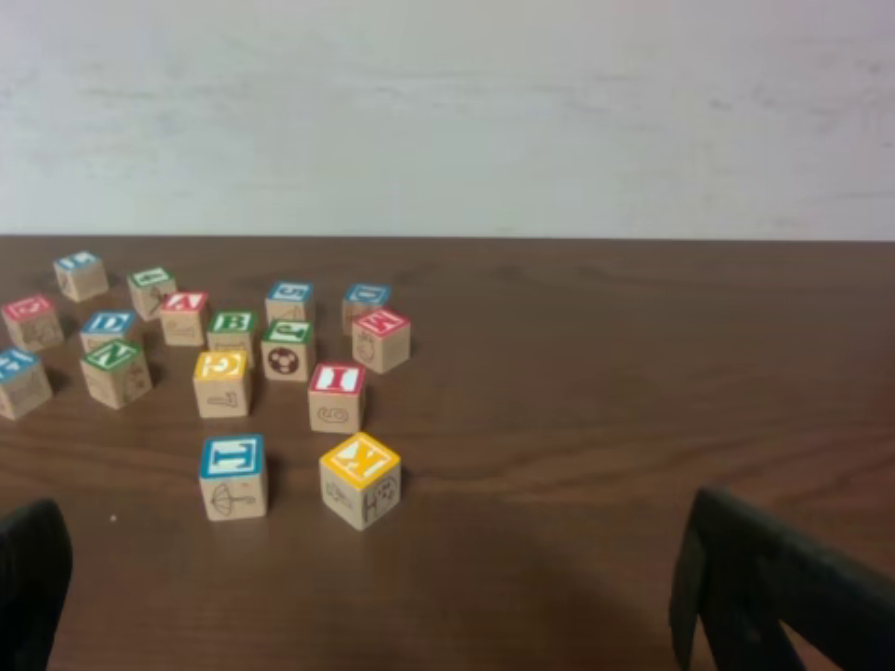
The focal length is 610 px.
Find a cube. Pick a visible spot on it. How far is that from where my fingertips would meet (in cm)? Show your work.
Where the fingertips would meet: pixel (365, 555), depth: about 9.5 cm
Cube: pixel (181, 304), depth: about 44.2 cm
Ahead = object depth - fingertip depth = 44.2 - 9.5 = 34.7 cm
Right of the fingertips: about -13.5 cm
Down from the fingertips: about -5.5 cm
Straight-line distance = sqrt(ahead^2 + right^2 + down^2) = sqrt(34.7^2 + (-13.5)^2 + (-5.5)^2) = 37.6 cm
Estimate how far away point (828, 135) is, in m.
0.546
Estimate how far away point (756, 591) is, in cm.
7.7
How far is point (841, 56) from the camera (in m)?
0.512
